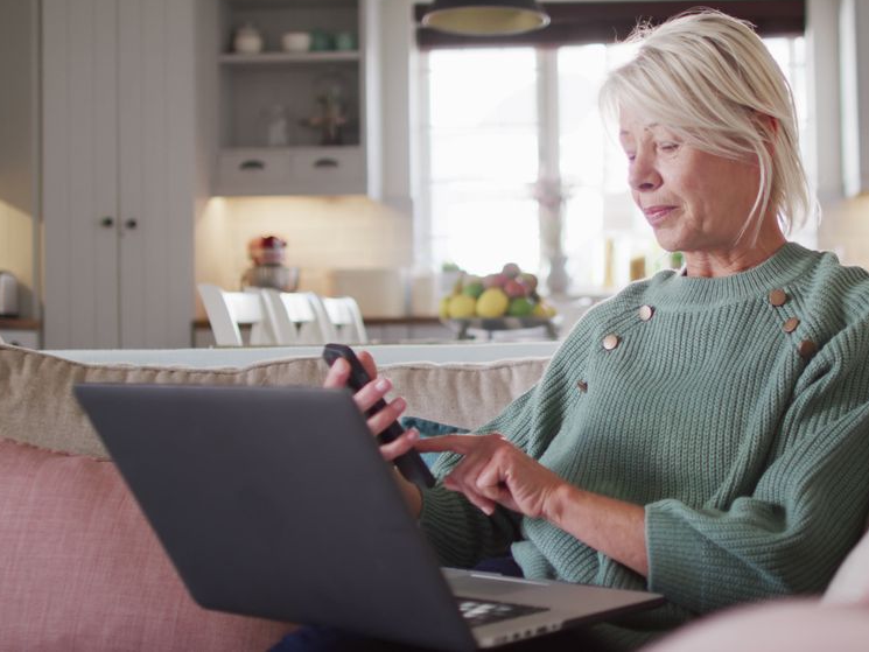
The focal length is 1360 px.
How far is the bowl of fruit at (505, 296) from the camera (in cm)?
383.2
